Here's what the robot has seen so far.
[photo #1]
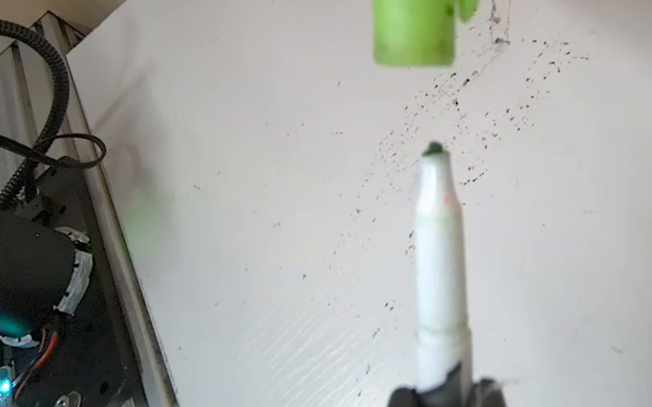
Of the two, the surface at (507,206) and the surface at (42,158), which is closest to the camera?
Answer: the surface at (507,206)
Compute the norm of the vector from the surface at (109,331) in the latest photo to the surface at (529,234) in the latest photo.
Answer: 25.5 cm
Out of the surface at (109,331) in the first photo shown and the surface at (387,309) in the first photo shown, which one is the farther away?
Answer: the surface at (109,331) in the first photo shown
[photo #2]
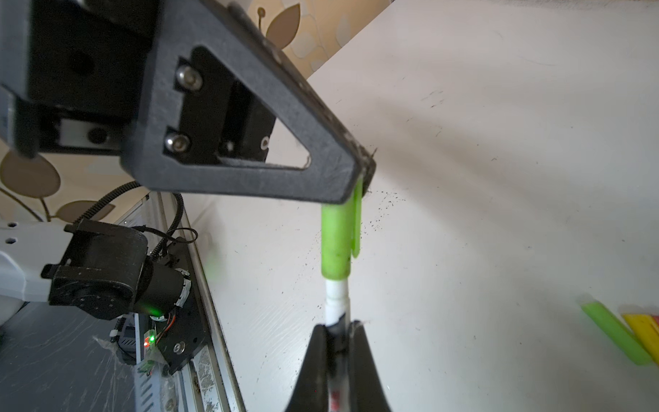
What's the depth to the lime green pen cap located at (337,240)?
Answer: 8.5 cm
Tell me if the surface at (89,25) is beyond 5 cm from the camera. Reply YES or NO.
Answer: YES
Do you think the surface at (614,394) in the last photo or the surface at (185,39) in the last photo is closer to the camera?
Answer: the surface at (185,39) in the last photo
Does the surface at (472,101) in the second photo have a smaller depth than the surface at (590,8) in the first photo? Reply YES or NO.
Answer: NO
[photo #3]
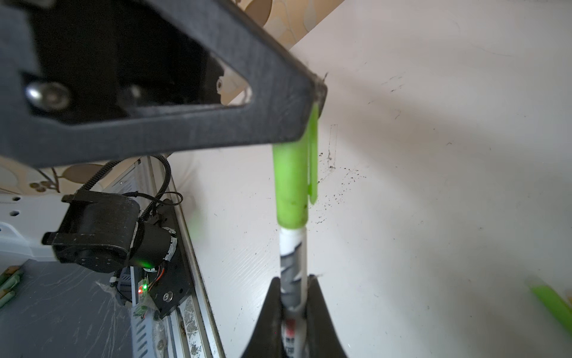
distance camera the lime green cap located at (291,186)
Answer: 6.0 cm
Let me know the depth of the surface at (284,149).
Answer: 5.7 cm
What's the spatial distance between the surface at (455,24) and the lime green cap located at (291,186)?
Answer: 49.8 cm
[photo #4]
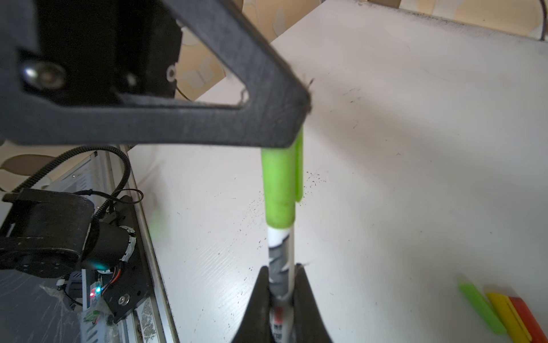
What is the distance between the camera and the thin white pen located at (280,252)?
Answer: 6.8 cm
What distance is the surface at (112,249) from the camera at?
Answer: 29.3 cm
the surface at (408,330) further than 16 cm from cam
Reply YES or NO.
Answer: YES
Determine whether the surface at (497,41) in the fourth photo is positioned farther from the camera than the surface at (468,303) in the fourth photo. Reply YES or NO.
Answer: YES
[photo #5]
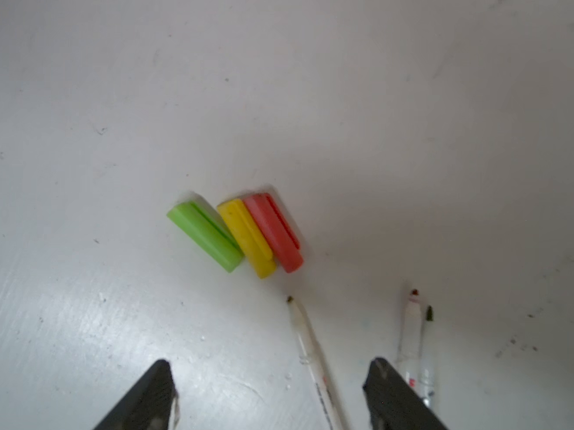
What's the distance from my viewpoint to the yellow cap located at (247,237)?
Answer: 14.5 cm
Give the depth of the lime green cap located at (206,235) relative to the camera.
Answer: 14.6 cm
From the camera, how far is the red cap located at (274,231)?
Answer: 14.6 cm
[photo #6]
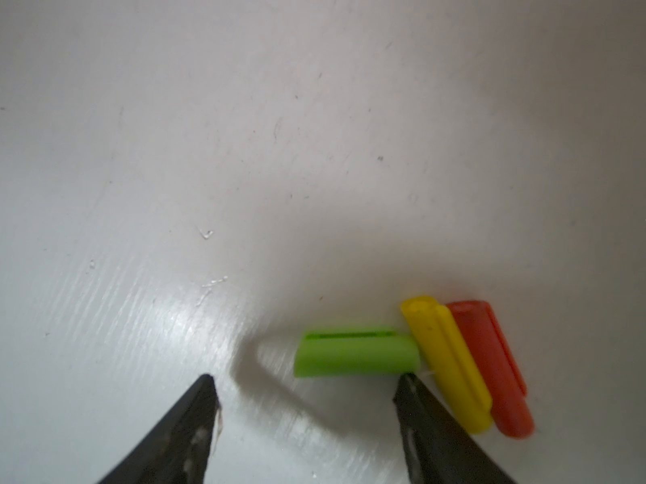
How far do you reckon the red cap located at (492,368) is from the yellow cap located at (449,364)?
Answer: 1.3 cm
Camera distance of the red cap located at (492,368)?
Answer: 9.0 cm
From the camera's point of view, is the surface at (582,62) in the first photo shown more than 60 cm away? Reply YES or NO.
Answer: NO
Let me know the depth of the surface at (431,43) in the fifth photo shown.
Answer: 16.4 cm
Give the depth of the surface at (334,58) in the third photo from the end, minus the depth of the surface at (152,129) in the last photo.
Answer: 33.8 cm
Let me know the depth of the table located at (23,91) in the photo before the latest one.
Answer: 14.5 cm
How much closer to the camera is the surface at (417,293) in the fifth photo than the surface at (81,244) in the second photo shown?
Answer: 10.2 cm
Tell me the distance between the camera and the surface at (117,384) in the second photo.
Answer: 34.3 cm
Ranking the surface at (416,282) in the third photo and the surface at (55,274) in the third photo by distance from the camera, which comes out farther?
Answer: the surface at (55,274) in the third photo
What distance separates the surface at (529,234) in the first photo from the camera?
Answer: 25.5 cm
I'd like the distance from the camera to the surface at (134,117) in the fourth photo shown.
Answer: 5.0 cm
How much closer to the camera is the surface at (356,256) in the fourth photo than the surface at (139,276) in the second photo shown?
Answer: 5.1 cm
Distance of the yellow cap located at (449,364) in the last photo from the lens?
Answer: 9.1 cm
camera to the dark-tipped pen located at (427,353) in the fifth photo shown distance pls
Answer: 16.0 cm
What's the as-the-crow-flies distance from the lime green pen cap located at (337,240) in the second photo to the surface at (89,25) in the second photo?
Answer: 9.7 cm
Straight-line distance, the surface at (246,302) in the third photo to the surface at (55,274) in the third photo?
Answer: 49.3 cm
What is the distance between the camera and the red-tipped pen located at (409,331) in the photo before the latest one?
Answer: 16.1 cm
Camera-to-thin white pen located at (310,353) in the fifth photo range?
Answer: 15.7 cm
